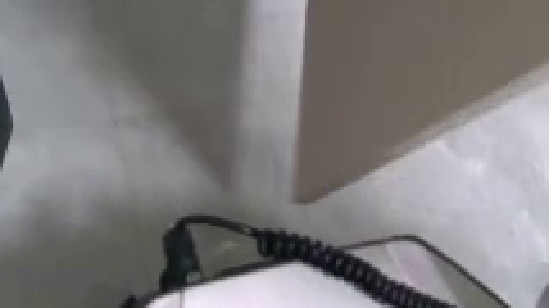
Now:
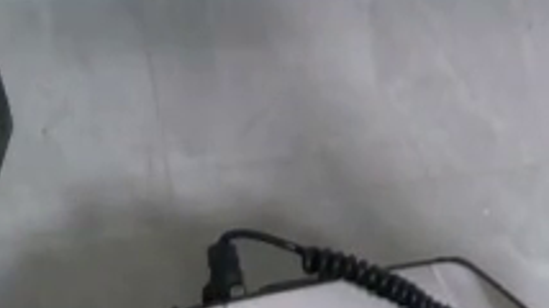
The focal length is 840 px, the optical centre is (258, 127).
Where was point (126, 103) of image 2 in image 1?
[62, 10]
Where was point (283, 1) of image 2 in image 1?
out of view
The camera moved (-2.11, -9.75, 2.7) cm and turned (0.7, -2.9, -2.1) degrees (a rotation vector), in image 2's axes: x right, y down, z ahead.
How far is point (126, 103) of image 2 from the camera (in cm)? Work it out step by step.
Match in image 1: (62, 10)
Lens distortion: small
With the camera's turn undone = (62, 10) rotated by (-0.7, 2.9, 2.1) degrees = (111, 15)
Parallax in y = 15 - 103 = -88 px
Pixels from centre = 15 - 127 = -112 px
Depth = (focal length × move down - pixels from centre × move ahead) / parallax = (840 × (-9.75) - (-112) × 2.7) / (-88) = (-8190 - (-302.4)) / (-88) = -7887.6 / (-88) = 89.6 cm
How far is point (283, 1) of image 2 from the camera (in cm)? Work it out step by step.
Match in image 1: out of view, so can't triangulate
Depth ≈ 97.7 cm
